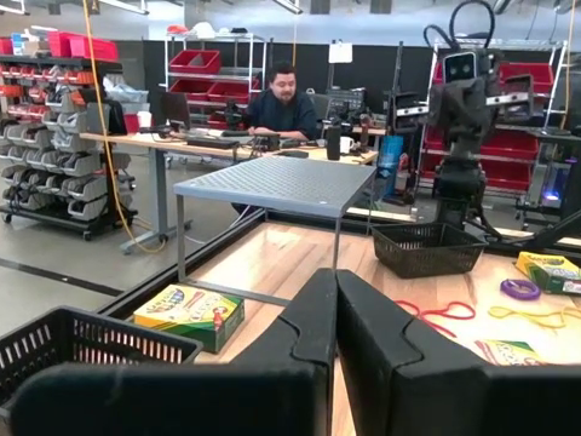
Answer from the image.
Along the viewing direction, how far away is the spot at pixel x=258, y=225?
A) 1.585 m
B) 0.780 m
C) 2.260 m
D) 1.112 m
B) 0.780 m
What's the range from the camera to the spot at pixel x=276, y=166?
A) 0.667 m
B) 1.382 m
A) 0.667 m
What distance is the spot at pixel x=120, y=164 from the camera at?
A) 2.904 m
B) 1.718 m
A) 2.904 m
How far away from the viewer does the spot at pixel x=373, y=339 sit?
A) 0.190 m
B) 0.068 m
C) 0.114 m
B) 0.068 m
